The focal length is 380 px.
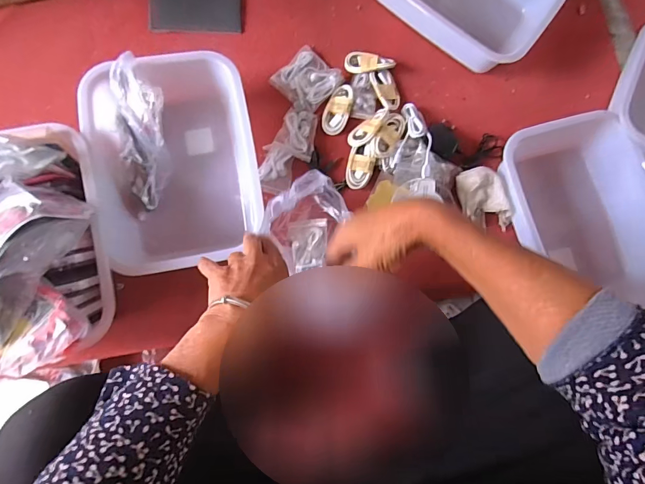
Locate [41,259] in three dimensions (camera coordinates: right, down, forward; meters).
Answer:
(-0.310, 0.019, 0.421)

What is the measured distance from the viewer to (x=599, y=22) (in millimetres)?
685

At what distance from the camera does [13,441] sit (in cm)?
27.8

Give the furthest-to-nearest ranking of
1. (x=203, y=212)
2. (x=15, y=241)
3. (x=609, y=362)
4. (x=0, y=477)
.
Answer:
(x=203, y=212) > (x=15, y=241) > (x=0, y=477) > (x=609, y=362)

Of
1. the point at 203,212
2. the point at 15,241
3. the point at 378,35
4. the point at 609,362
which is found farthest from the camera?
the point at 378,35

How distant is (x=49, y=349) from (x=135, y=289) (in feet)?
0.486

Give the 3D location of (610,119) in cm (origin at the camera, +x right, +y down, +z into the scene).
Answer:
(44.0, -18.7, 58.4)

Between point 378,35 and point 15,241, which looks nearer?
point 15,241

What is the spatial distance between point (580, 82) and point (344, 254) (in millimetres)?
580

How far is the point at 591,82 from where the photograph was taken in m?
0.655

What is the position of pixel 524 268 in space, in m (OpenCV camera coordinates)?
(0.147, 0.019, 0.279)

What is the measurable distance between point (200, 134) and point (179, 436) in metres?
0.453

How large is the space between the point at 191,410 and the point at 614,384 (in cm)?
28.2

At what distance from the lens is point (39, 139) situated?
1.583 ft

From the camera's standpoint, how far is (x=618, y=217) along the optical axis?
603 mm

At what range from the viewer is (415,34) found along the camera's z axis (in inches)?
25.13

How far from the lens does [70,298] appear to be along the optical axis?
0.457 meters

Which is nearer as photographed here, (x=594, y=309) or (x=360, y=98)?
(x=594, y=309)

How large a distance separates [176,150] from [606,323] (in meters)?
0.559

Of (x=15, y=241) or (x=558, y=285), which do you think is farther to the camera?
(x=15, y=241)

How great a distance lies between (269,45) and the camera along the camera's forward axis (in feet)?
2.037

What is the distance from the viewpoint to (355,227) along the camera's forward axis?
13.76 inches

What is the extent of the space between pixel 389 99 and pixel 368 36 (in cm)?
12.2
